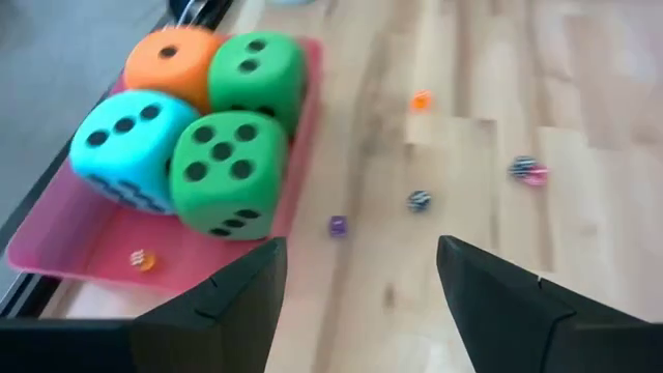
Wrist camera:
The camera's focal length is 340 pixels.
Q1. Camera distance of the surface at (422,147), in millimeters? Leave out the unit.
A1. 334

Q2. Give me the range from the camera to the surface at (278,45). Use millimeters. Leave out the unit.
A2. 300

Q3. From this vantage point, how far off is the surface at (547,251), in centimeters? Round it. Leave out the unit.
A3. 27

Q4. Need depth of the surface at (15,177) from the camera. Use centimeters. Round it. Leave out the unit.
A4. 144

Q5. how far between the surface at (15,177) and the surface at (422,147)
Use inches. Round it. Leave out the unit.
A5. 72

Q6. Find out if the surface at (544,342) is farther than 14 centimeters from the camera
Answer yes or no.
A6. no

